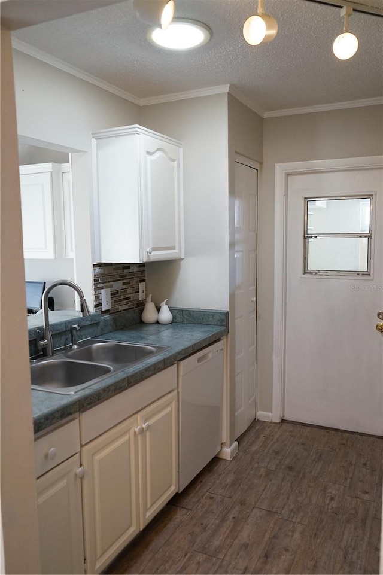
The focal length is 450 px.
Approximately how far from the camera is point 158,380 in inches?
86.7

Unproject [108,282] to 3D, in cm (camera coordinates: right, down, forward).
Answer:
(-53, -3, 282)

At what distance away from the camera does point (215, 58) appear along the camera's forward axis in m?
2.37

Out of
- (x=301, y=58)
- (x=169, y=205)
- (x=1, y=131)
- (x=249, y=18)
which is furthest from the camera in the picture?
(x=169, y=205)

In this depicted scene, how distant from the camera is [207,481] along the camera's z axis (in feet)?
8.96

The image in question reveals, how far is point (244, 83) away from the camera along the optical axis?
2750 millimetres

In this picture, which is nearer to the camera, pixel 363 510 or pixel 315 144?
pixel 363 510

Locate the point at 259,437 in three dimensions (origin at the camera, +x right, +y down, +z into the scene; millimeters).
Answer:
(506, 1114, 3334)

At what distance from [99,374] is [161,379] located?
1.01 ft

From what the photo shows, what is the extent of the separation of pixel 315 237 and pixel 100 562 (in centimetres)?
254

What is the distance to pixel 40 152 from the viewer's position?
3600 millimetres

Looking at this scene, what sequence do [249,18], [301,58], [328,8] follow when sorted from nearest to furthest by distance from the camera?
[249,18]
[328,8]
[301,58]

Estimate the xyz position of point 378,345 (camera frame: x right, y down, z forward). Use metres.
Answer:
(1.36, 0.42, 3.26)

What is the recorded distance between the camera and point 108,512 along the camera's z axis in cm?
188

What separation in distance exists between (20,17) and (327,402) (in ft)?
10.3

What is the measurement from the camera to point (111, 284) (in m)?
2.85

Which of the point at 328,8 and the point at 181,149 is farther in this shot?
the point at 181,149

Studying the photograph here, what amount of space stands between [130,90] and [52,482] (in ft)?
7.64

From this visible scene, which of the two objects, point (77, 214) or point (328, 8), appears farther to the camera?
point (77, 214)

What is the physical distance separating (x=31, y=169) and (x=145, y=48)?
156cm

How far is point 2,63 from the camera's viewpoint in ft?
4.06

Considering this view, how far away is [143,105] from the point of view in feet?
10.1

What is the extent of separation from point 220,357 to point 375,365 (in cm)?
123
